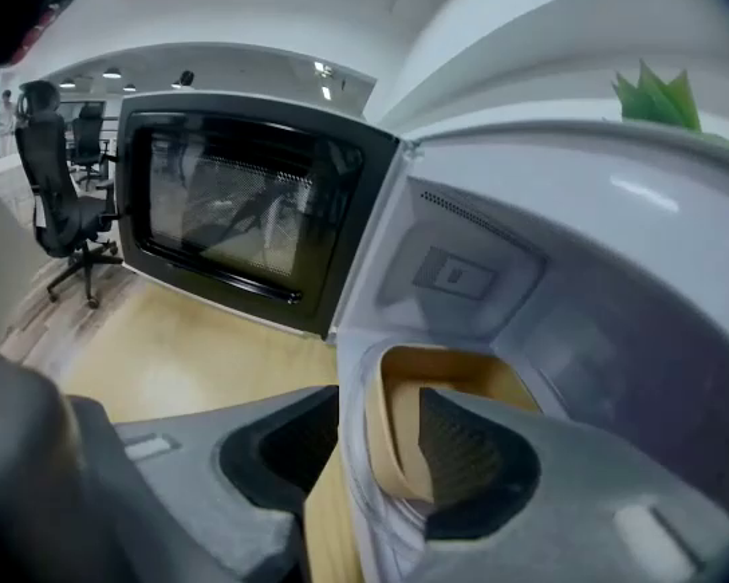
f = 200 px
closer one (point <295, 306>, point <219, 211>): point <219, 211>
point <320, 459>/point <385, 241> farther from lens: point <385, 241>
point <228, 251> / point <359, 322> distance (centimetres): 19.5
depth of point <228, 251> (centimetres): 23.1
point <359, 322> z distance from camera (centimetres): 27.7
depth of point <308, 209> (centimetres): 20.1
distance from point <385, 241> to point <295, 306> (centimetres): 14.7
